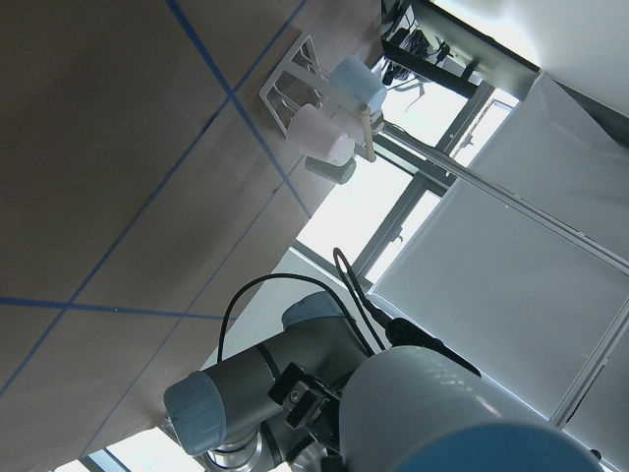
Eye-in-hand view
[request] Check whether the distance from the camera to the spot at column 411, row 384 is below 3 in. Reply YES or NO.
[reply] NO
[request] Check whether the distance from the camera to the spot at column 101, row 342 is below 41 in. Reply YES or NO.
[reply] YES
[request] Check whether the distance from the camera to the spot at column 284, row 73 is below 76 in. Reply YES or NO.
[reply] YES
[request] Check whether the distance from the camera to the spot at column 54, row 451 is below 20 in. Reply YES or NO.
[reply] NO
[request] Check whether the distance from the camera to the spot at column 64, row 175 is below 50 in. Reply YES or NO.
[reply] YES
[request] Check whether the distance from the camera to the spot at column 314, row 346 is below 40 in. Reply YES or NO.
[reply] YES
